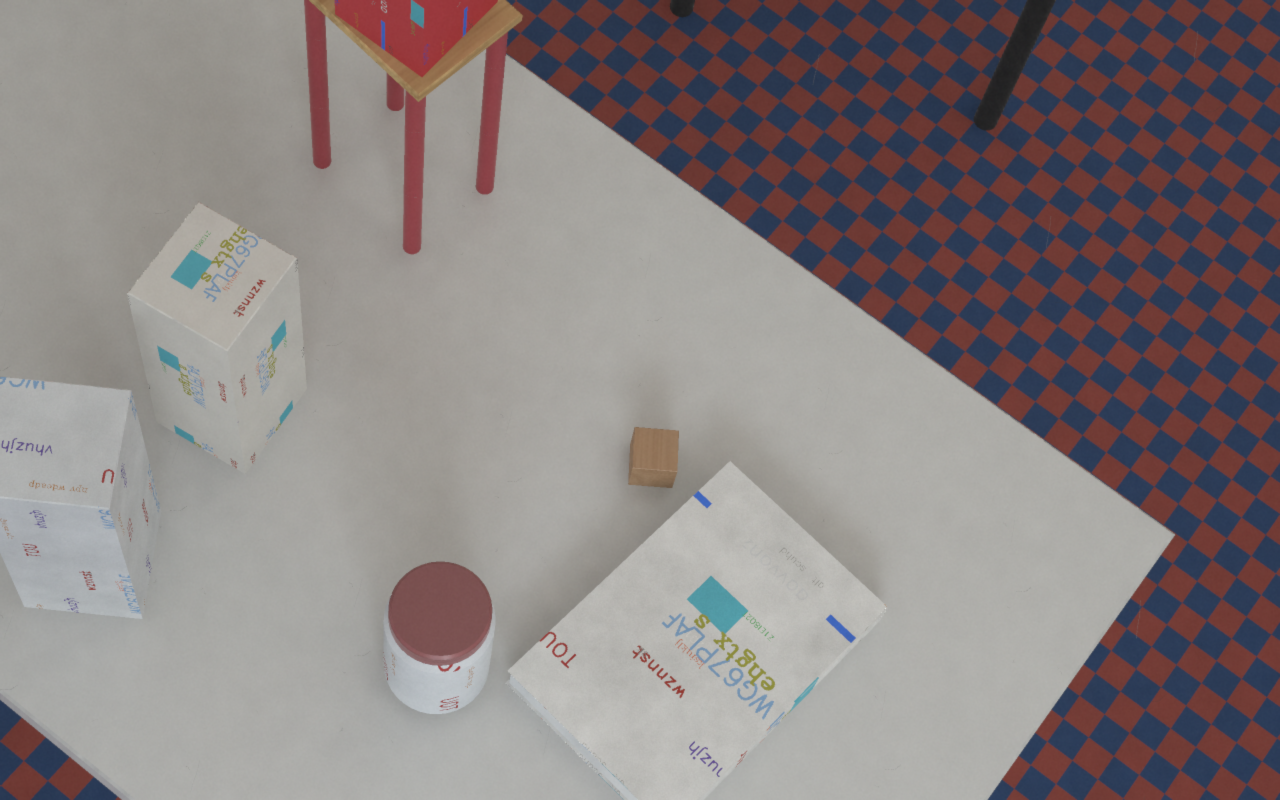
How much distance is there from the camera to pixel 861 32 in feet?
8.749

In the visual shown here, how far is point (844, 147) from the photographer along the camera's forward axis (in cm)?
260.0

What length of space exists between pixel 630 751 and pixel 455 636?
147mm

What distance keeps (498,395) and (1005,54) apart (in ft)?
3.829

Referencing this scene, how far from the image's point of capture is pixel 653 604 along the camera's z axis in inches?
56.65

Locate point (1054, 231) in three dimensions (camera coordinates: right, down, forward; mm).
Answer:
(474, -193, 2583)

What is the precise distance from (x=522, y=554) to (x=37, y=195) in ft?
1.372

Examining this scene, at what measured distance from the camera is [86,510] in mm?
1257

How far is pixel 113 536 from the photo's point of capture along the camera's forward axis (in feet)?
4.240

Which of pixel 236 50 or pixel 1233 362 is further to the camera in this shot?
pixel 1233 362

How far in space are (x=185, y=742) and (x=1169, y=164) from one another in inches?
63.23

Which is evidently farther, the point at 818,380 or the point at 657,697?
the point at 818,380

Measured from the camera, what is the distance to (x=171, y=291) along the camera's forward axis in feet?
4.310

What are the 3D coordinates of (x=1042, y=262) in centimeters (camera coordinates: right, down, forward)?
(45.7, -15.6, 256.5)

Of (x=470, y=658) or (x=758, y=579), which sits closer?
(x=470, y=658)

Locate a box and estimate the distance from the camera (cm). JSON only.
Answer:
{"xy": [221, 336], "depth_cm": 130.5}

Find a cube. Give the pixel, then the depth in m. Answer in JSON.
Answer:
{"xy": [653, 457], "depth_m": 1.477}

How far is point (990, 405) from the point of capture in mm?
1551

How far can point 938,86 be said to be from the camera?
264.7 cm
